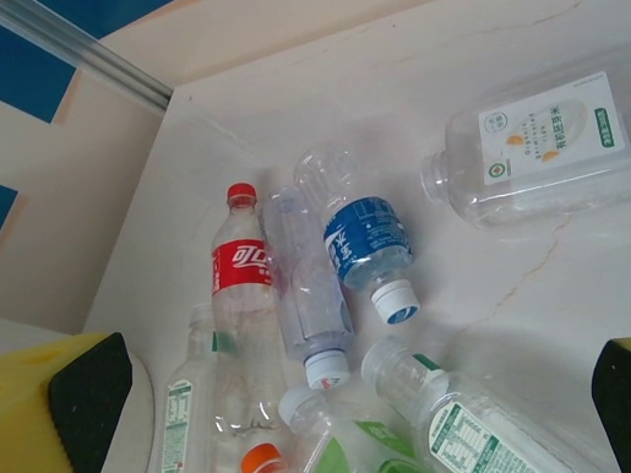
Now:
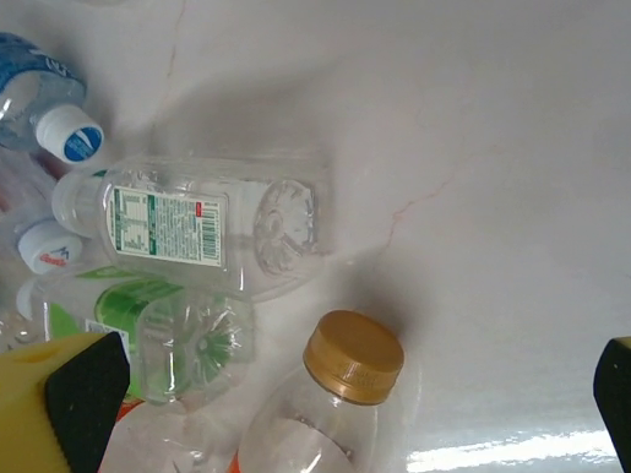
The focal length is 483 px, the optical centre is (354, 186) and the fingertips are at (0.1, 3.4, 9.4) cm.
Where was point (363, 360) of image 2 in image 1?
out of view
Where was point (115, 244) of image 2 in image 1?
[432, 445]
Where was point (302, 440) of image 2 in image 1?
out of view
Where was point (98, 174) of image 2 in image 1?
[422, 360]
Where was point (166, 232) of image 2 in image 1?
out of view
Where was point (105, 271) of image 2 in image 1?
[378, 430]
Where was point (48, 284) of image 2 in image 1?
[328, 413]
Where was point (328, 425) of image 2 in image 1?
out of view
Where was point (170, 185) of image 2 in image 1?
[519, 443]
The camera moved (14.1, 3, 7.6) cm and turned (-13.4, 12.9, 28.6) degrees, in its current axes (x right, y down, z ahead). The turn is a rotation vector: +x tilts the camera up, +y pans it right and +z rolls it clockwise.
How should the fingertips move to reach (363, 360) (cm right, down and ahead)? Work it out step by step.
In image 1: out of view, so can't triangulate
Depth ≈ 18.8 cm
Right of the camera = (x - centre x) · depth / focal length = (363 - 354) · 18.8 / 483 = 0.4 cm
Down from the camera = (y - centre y) · depth / focal length = (360 - 186) · 18.8 / 483 = 6.8 cm
From the fingertips = (right, down, depth) - fingertips = (0.4, 6.8, 18.8) - (0.1, 3.4, 9.4) = (0.3, 3.4, 9.4) cm
Between the fingers? no
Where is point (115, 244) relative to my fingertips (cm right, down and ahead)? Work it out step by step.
In image 1: (432, 445)
Lens distortion: small
Corrected for the turn = (432, 445) rotated by (13.4, -12.9, -28.6) degrees = (400, 277)
Parallax in x = 400 - 115 = 285 px
Pixels from centre = 400 - 354 = 46 px
Depth = (focal length · move right - pixels from centre · move ahead) / parallax = (483 · 14.1 - 46 · 7.6) / 285 = (6810.3 - 349.6) / 285 = 6460.7 / 285 = 22.7 cm
Right of the camera = (x - centre x) · depth / focal length = (115 - 354) · 22.7 / 483 = -11.2 cm
Down from the camera = (y - centre y) · depth / focal length = (244 - 186) · 22.7 / 483 = 2.7 cm
From the fingertips = (right, down, depth) - fingertips = (-11.2, 2.7, 22.7) - (0.1, 3.4, 9.4) = (-11.3, -0.7, 13.3) cm
Between the fingers? no
